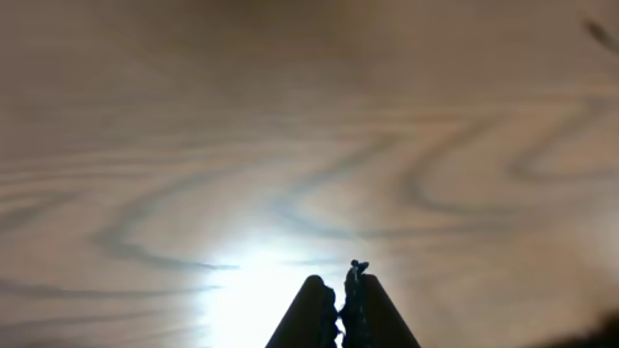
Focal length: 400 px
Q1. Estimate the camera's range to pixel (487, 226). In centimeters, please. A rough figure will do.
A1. 31

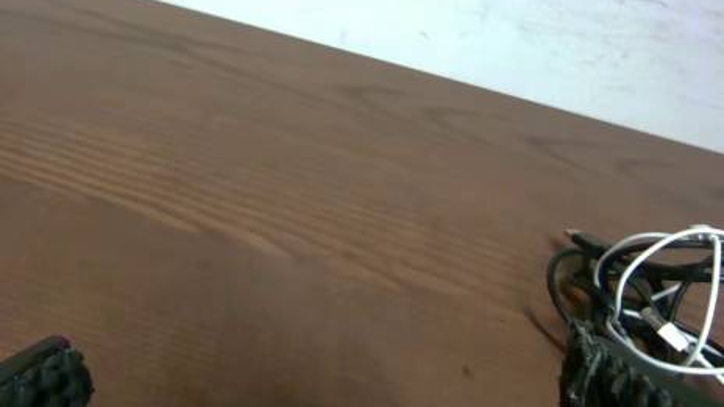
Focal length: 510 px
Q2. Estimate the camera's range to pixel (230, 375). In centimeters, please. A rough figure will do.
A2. 25

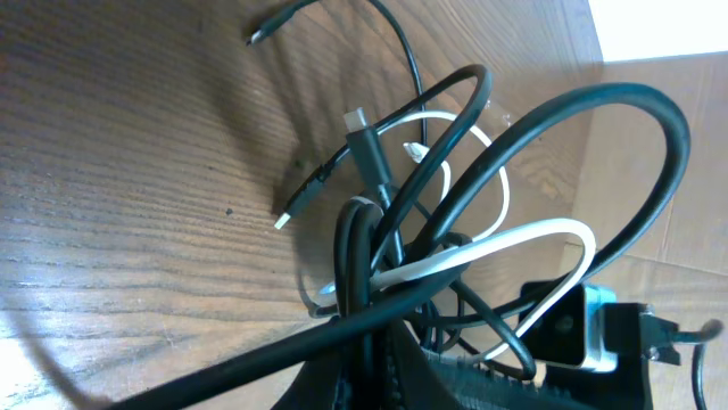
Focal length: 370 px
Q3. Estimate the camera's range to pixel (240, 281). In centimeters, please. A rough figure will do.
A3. 20

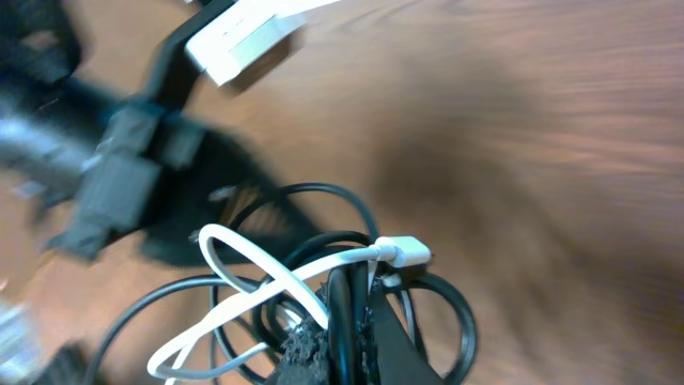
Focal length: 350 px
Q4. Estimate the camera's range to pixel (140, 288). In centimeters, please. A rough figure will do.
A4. 50

